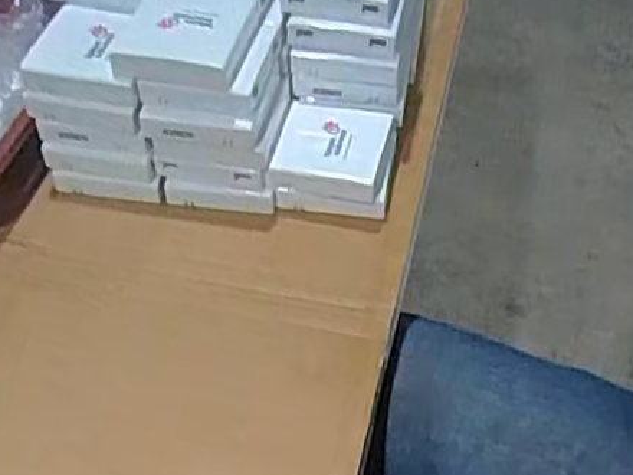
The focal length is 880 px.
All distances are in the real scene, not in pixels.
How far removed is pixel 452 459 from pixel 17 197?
0.382 meters

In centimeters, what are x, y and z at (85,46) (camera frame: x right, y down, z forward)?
(-16.8, -13.8, 64.9)

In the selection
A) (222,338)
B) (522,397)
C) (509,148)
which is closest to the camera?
(522,397)

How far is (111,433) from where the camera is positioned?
1.873 ft

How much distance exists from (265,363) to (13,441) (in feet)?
0.552

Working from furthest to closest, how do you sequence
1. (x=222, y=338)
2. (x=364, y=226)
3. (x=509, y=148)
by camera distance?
1. (x=509, y=148)
2. (x=364, y=226)
3. (x=222, y=338)

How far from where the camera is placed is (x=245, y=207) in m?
0.685

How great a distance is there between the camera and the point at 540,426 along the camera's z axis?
526mm

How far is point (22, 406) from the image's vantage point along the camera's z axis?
1.898 feet

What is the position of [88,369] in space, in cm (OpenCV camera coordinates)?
(-15.4, 8.9, 59.7)

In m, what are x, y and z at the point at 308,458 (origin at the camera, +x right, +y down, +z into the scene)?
(-0.005, 0.139, 0.551)

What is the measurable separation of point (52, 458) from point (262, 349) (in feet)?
0.498

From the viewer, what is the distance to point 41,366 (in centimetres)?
59.8

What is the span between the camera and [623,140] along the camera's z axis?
1.806 meters

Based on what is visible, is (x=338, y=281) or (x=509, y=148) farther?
(x=509, y=148)

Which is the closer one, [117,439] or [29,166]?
[117,439]

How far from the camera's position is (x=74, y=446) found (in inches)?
22.26

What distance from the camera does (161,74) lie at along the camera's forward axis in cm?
61.8

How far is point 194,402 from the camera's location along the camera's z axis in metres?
0.582

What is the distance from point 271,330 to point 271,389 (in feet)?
0.147

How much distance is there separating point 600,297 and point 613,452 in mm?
1186

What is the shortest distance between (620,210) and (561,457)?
4.329 ft

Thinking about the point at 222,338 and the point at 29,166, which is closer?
the point at 222,338
